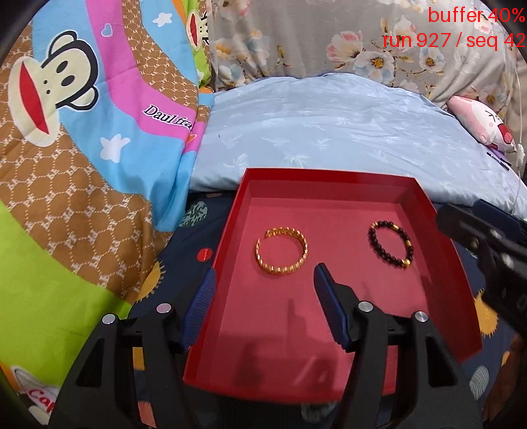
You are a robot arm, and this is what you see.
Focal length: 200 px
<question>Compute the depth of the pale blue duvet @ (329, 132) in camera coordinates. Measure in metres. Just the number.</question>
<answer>0.366</answer>
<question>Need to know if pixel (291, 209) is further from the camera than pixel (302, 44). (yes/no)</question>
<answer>no</answer>
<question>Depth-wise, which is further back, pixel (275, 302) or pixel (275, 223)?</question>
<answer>pixel (275, 223)</answer>
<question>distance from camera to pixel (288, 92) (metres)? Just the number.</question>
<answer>0.668</answer>
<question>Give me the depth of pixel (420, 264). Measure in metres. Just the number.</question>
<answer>0.184</answer>
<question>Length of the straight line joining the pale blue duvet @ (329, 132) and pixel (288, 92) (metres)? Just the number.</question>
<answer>0.428</answer>
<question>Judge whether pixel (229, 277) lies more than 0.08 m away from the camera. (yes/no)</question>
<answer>yes</answer>
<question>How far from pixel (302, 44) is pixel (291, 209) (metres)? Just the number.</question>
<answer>0.887</answer>
